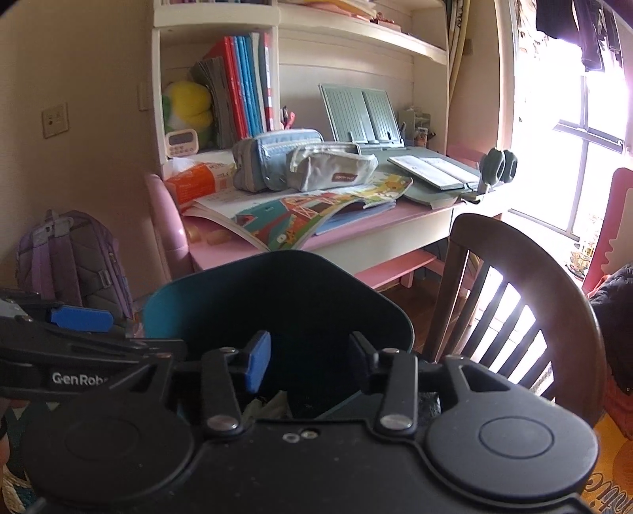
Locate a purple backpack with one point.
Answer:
(75, 261)

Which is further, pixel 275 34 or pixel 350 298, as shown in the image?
pixel 275 34

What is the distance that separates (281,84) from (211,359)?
0.935 m

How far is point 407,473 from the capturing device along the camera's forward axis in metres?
0.042

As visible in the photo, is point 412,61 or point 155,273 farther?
point 412,61

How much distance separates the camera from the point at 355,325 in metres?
0.337

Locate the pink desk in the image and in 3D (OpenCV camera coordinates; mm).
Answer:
(396,225), at (155, -79, 512)

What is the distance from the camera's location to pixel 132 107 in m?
0.614

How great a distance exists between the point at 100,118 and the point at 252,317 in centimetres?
71.1

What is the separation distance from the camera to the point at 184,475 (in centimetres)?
4.0

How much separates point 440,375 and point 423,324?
1.352 m

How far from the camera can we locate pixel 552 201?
2.000m

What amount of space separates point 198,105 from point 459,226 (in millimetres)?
623

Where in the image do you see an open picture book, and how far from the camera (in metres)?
(309, 213), 0.408 metres

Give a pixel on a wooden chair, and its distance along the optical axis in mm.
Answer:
(542, 286), 292 mm

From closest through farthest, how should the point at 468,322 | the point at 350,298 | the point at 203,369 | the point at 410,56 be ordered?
1. the point at 203,369
2. the point at 350,298
3. the point at 468,322
4. the point at 410,56

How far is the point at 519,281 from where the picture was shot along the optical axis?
1.133 feet

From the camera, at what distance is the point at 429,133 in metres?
1.116

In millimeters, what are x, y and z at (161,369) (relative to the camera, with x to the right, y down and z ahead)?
(-45, 30, 78)

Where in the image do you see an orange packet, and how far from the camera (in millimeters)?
[194,182], 524 millimeters

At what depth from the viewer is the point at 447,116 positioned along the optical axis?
1037 mm

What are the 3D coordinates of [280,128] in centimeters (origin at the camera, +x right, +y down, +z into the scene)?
(-7.3, -35.4, 67.9)
